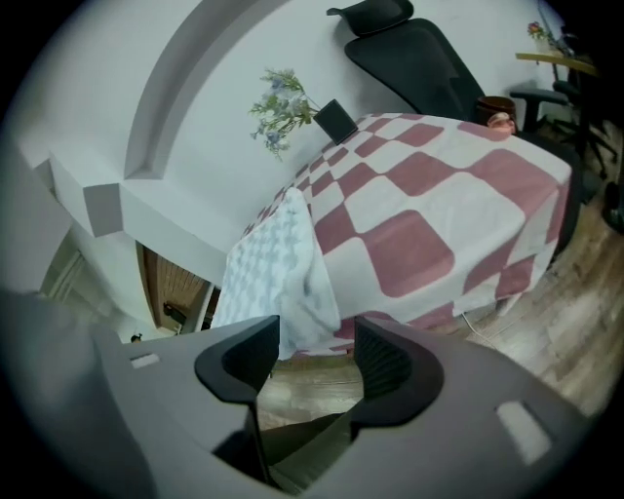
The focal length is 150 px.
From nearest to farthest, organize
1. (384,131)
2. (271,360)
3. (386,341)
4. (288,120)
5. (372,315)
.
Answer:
(386,341), (271,360), (372,315), (384,131), (288,120)

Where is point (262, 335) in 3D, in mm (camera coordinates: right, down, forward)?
(-29, 52, 75)

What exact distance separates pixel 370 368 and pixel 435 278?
0.255 ft

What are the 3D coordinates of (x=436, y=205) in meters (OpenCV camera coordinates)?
(0.119, -0.039, 0.115)

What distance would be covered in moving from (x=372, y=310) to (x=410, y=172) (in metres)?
0.172

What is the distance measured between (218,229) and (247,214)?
18.3 cm

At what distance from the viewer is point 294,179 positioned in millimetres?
560

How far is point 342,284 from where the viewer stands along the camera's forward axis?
0.150 metres

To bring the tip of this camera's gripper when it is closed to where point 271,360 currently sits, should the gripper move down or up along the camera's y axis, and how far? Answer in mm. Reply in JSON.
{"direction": "down", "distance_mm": 22}

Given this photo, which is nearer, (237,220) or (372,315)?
(372,315)

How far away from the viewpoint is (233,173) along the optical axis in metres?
0.616

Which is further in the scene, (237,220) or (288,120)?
(237,220)

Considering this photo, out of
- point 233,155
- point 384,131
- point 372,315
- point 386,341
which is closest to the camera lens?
point 386,341

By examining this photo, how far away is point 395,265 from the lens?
11.9 centimetres

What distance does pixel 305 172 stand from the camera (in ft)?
1.670

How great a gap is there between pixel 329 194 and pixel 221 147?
1.989 ft

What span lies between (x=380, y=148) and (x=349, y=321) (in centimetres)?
29.6

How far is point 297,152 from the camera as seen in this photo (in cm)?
57.7

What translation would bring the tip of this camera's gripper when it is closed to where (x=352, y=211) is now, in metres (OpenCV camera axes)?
(0.062, -0.101, 0.095)

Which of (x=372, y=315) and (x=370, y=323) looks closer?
(x=370, y=323)

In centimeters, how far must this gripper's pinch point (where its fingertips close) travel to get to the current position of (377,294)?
6.4

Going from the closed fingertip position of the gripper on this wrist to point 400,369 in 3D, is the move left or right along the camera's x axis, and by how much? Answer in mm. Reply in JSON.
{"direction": "right", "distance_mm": 45}

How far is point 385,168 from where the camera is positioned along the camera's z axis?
0.653ft

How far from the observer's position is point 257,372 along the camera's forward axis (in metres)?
0.066

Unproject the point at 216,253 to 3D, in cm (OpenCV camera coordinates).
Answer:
(-52.9, 4.5, 72.4)

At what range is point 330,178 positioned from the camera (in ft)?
1.050
